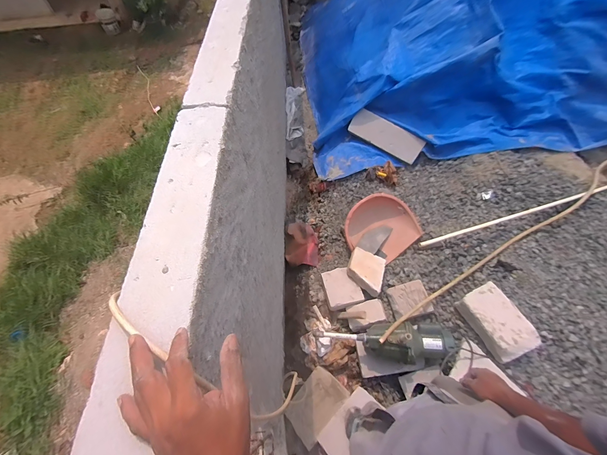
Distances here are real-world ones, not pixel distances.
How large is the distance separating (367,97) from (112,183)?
2.01 m

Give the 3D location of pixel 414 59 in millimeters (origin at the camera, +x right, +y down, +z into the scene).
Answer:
(768, -1161, 1838)

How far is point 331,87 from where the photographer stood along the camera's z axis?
2.11m

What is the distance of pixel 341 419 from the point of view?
112.3 centimetres

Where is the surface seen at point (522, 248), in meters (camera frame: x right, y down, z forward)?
(1.118, 0.108, 1.361)

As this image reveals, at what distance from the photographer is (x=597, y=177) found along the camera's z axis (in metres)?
1.47

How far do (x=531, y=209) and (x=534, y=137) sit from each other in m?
0.52

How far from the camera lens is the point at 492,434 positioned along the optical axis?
336mm

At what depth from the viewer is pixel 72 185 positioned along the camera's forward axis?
2.03 metres

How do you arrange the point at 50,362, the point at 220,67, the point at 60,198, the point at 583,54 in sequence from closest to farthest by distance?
the point at 220,67, the point at 50,362, the point at 583,54, the point at 60,198

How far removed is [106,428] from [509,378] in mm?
1336

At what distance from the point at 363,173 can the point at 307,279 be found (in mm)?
819

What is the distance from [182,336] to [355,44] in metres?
2.27

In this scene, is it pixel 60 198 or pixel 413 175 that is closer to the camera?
pixel 413 175

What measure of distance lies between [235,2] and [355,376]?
151.9cm

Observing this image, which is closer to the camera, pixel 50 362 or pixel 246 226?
pixel 246 226

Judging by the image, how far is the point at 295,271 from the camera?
165.6 cm

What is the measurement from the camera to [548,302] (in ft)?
3.97

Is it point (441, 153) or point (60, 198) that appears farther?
point (60, 198)

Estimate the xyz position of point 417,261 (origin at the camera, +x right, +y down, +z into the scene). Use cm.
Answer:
(63.4, 18.7, 148.5)

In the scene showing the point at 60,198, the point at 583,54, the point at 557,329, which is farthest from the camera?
the point at 60,198

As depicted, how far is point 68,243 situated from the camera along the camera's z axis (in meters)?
1.80

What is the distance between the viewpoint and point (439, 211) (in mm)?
1599
